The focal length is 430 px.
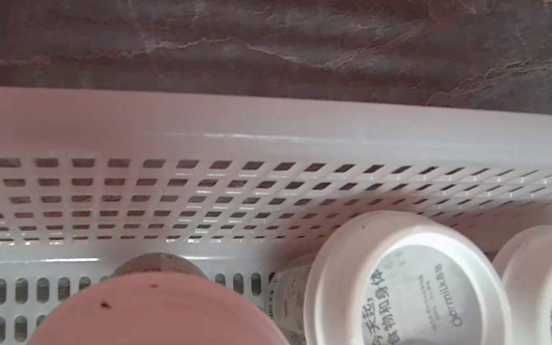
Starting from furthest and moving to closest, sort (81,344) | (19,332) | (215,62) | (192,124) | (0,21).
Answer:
(215,62) → (0,21) → (19,332) → (192,124) → (81,344)

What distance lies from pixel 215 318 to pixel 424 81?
0.792ft

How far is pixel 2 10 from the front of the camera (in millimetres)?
194

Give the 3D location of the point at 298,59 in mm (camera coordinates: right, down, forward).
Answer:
(9, -58, 261)

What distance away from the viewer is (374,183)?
0.159 meters

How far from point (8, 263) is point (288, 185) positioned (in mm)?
126

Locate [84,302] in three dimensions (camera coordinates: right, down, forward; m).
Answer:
(-0.040, 0.026, 0.084)

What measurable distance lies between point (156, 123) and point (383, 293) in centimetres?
10.2

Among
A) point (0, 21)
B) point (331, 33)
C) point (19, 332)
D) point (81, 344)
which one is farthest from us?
point (331, 33)

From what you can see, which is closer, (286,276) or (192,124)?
(192,124)

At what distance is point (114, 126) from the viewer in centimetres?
10.5

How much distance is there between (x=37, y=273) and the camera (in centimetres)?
17.4

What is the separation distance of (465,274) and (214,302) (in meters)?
0.112

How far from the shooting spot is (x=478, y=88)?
312 millimetres

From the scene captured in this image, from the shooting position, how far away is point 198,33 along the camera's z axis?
237 millimetres

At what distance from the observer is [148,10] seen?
227mm

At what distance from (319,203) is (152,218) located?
6.2 centimetres

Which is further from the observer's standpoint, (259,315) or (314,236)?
(314,236)

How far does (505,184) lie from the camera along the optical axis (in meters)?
0.189

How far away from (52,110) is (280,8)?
0.609 ft

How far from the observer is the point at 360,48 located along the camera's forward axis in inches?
11.03

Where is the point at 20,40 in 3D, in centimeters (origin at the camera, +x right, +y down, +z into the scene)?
(-12.5, -6.2, 19.5)

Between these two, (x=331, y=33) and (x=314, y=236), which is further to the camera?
(x=331, y=33)
